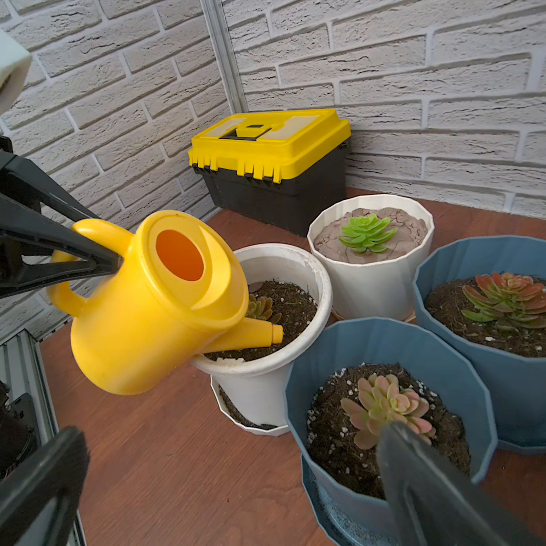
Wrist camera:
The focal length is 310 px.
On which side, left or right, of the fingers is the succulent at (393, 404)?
right

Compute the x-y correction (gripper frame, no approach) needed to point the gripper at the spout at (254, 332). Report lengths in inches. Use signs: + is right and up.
[0.6, -3.3]

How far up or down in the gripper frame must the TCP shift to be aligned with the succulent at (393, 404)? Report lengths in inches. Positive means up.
-4.0

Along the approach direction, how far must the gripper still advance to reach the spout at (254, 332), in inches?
6.3

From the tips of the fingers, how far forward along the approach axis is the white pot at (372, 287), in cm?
23.9

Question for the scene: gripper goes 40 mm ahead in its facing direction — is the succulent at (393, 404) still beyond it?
Yes

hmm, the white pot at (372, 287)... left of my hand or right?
right

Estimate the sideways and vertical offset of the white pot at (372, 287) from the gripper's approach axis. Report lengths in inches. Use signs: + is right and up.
[6.0, -3.3]

